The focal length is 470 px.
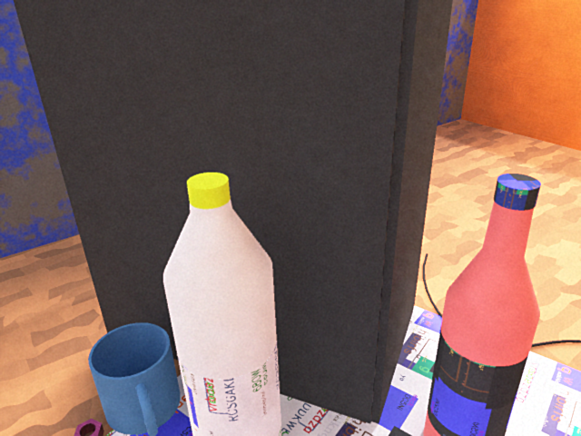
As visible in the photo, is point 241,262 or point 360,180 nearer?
point 241,262

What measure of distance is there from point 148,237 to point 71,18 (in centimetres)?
22.9

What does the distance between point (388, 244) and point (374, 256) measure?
0.055 ft

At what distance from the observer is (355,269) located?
0.431m

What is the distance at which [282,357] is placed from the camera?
52.5cm

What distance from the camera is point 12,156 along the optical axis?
789mm

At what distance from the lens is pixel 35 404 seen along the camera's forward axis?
1.819ft

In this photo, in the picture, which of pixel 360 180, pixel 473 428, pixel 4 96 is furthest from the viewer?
pixel 4 96

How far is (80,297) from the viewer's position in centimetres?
73.3

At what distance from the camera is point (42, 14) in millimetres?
441

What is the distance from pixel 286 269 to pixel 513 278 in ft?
0.666

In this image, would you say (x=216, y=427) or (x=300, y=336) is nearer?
(x=216, y=427)

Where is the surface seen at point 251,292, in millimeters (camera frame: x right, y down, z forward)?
(-29, 56, 352)

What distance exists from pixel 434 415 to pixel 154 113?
0.398m

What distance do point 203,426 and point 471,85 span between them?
1.319m

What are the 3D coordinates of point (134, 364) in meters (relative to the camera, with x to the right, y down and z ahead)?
(-0.190, 0.179, 0.571)

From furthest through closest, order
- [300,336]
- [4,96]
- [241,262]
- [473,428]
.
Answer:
[4,96]
[300,336]
[473,428]
[241,262]

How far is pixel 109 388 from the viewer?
1.579 ft

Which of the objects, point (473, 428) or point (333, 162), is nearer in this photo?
point (333, 162)

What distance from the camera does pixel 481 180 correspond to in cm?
107.5

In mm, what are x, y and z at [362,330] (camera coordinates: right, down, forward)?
(71, 110, 460)

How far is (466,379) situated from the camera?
16.06 inches

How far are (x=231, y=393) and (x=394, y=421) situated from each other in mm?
225
